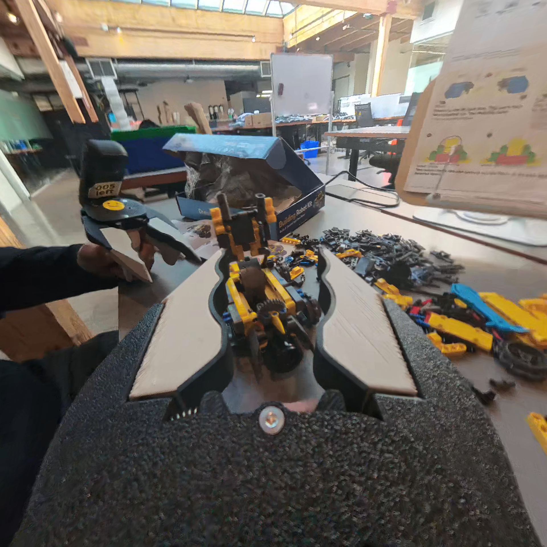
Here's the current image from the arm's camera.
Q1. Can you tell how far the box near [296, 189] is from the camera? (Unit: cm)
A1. approx. 52.6 cm

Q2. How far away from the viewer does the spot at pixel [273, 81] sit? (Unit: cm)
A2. approx. 265.5 cm

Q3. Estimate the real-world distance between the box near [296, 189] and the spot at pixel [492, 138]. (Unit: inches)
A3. approx. 13.6 in

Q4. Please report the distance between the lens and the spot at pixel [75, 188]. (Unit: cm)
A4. approx. 443.2 cm

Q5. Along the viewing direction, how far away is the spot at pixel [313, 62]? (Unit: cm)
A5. approx. 278.9 cm

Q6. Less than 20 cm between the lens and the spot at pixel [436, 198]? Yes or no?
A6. no

